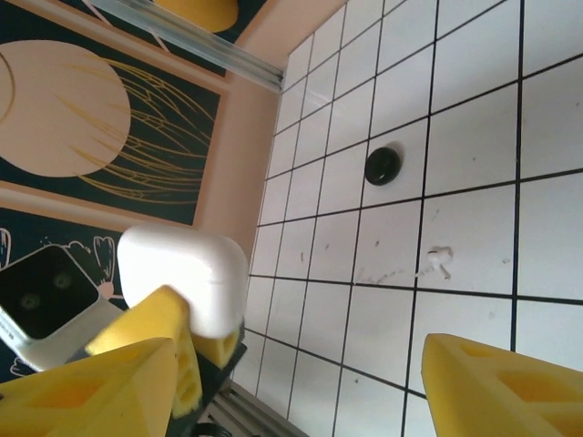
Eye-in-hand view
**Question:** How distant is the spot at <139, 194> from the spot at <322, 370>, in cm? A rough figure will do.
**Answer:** About 48 centimetres.

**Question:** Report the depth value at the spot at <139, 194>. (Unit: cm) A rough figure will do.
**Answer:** About 70 centimetres.

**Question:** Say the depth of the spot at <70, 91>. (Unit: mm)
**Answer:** About 657 millimetres.

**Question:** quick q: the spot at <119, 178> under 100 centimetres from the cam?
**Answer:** Yep.

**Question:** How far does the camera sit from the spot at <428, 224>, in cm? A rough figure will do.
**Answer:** About 38 centimetres.

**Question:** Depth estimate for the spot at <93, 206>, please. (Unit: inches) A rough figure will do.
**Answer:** About 26 inches.

